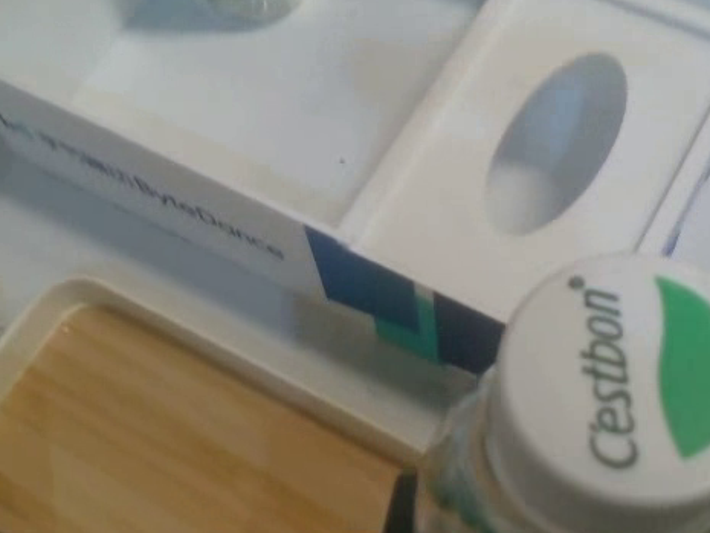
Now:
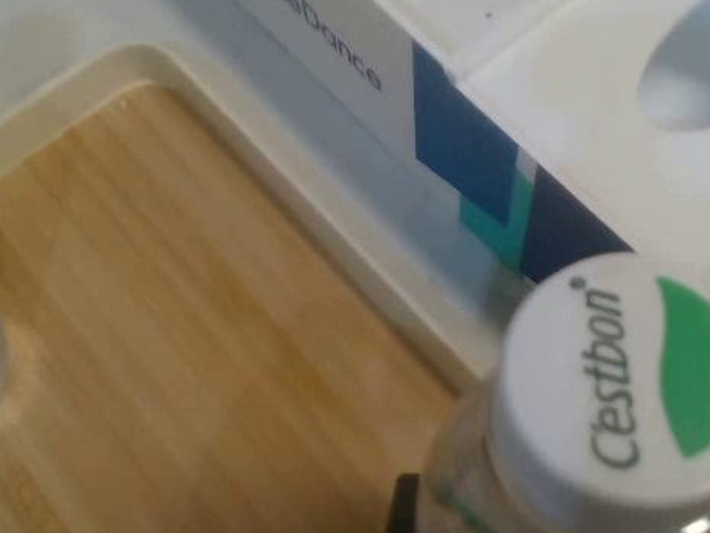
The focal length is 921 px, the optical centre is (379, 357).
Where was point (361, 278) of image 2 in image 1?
[316, 410]
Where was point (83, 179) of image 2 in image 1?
[55, 404]
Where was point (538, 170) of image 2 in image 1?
[434, 294]
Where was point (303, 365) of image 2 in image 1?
[294, 497]
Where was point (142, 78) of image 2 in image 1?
[75, 304]
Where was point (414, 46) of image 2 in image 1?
[306, 228]
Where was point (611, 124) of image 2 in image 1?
[475, 243]
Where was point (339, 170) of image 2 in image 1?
[265, 325]
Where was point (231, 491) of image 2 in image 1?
out of view
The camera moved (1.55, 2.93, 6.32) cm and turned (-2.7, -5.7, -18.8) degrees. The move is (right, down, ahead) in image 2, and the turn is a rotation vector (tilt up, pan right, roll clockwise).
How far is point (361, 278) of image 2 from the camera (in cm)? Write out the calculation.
Same point in image 1: (316, 410)
Lens distortion: small
With the camera's turn undone = (316, 410) rotated by (2.7, 5.7, 18.8) degrees = (400, 359)
Parallax in y = 359 - 278 = 81 px
Pixels from centre = 359 - 357 = 2 px
Depth = (focal length * move down - pixels from centre * move ahead) / parallax = (921 * 2.93 - 2 * 6.32) / 81 = (2698.53 - 12.64) / 81 = 2685.89 / 81 = 33.2 cm
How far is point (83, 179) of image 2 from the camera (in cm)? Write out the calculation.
Same point in image 1: (55, 404)
Lens distortion: small
With the camera's turn undone = (55, 404) rotated by (2.7, 5.7, 18.8) degrees = (162, 271)
Parallax in y = 271 - 179 = 92 px
Pixels from centre = 271 - 357 = -86 px
Depth = (focal length * move down - pixels from centre * move ahead) / parallax = (921 * 2.93 - (-86) * 6.32) / 92 = (2698.53 - (-543.52)) / 92 = 3242.05 / 92 = 35.2 cm
